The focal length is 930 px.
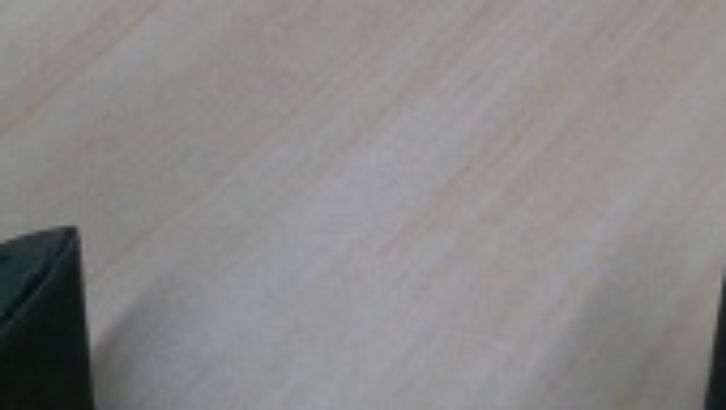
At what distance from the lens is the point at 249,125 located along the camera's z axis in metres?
0.125

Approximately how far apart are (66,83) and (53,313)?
0.183 ft

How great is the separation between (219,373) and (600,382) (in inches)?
1.74

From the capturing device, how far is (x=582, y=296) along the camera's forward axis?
0.114 meters

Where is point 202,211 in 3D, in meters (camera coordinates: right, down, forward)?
(-0.021, 0.001, 0.118)

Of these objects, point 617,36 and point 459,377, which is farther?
point 617,36

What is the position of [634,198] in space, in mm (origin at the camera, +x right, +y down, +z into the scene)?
(35, -1, 122)

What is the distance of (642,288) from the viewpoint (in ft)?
0.379

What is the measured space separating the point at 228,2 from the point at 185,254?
0.042m

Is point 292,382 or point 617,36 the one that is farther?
point 617,36

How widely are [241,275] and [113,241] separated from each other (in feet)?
0.056

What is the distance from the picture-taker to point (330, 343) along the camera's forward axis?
0.358ft

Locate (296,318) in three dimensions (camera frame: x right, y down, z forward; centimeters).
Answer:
(-0.8, 1.4, 11.1)

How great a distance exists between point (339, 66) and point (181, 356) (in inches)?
1.88

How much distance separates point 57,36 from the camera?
5.17 inches

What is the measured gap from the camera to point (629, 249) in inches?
4.65

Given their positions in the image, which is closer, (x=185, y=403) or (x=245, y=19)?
(x=185, y=403)

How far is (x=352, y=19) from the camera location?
0.446ft

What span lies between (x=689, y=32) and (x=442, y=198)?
4.8 cm

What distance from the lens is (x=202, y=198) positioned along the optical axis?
11.9 centimetres

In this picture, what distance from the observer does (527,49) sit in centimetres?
13.5
